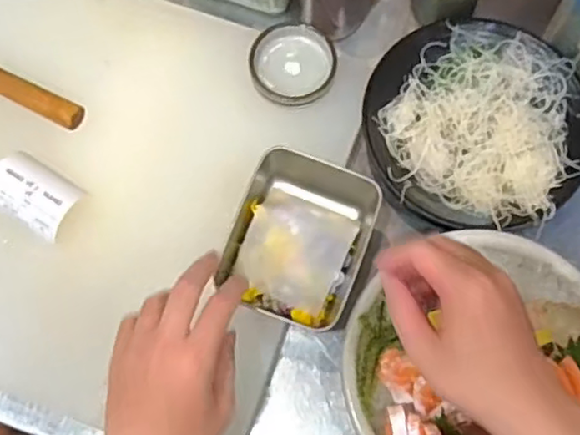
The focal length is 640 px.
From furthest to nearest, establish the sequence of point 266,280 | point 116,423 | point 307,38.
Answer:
point 307,38 > point 266,280 > point 116,423

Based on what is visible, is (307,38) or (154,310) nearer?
(154,310)

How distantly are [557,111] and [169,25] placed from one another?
38.2 centimetres

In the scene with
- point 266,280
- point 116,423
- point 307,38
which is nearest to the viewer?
point 116,423

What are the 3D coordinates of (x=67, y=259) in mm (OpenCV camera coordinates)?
(-212, 40, 609)

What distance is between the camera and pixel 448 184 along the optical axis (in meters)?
0.58

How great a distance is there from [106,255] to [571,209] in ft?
1.47

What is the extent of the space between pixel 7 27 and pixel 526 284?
1.767 feet

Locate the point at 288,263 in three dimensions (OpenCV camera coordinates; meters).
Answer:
(-0.001, 0.039, 0.532)

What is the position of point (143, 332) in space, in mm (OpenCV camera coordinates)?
(-97, 77, 422)

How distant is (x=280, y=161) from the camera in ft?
1.73

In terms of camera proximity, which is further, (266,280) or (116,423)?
(266,280)

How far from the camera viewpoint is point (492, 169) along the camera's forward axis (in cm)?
58.4

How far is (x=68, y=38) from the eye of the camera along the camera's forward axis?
62.5 centimetres

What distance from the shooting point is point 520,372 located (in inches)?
13.85

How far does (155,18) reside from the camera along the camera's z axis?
63.3cm

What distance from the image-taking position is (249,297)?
1.729 ft

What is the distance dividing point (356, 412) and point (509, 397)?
7.26 inches

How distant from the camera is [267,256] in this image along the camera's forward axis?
1.746ft

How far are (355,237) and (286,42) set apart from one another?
0.617 ft

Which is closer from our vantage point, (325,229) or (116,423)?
(116,423)

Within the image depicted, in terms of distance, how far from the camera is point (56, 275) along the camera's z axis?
1.976ft

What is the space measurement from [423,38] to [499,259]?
8.81 inches
